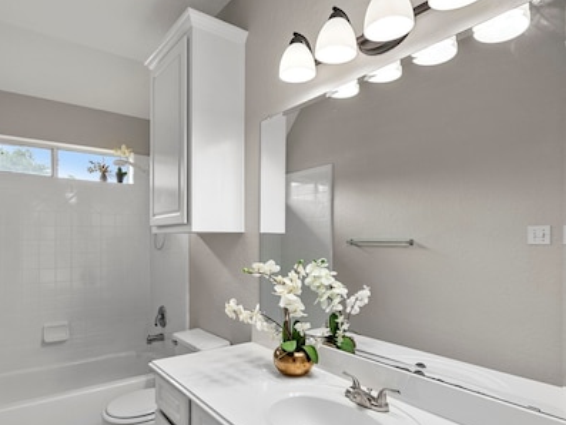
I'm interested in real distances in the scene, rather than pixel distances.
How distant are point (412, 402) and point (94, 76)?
3.10 metres

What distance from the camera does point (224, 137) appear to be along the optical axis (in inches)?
78.0

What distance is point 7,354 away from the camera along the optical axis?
2.70 meters

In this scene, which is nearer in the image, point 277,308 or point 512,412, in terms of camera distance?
point 512,412

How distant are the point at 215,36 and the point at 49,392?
291cm

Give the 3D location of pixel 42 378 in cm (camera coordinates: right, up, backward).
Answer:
(-195, -135, -278)

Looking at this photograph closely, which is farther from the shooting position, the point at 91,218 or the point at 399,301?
the point at 91,218

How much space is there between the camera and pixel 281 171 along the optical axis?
5.83 feet

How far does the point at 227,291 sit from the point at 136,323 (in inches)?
66.8

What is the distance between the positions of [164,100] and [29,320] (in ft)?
7.08

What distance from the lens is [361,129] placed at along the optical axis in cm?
144

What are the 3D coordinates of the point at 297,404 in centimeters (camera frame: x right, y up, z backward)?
(5, -66, -121)

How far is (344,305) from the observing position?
1.41 metres

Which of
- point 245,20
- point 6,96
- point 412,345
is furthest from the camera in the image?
point 6,96

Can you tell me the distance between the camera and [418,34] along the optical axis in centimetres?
126

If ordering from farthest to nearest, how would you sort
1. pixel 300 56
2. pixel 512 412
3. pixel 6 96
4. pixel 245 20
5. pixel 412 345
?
pixel 6 96, pixel 245 20, pixel 300 56, pixel 412 345, pixel 512 412

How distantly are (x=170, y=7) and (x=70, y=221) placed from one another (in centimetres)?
191

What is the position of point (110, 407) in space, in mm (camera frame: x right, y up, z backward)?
(-998, -1126, -1987)

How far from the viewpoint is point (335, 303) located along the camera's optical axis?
1356 millimetres

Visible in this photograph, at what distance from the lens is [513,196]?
1.01m

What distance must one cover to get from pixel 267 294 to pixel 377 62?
44.6 inches

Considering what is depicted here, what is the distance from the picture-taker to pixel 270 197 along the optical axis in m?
1.83
